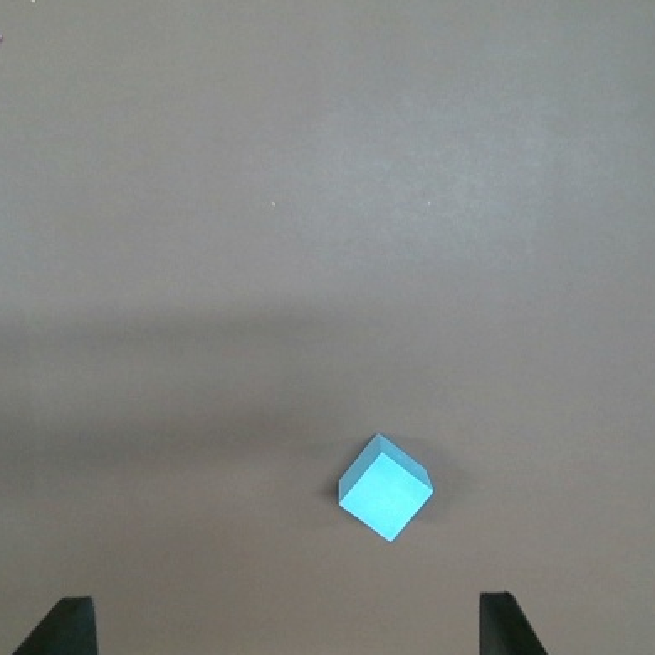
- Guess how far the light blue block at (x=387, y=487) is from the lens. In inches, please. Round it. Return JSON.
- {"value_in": 22}
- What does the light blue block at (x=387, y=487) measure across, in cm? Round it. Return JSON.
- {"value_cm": 7}
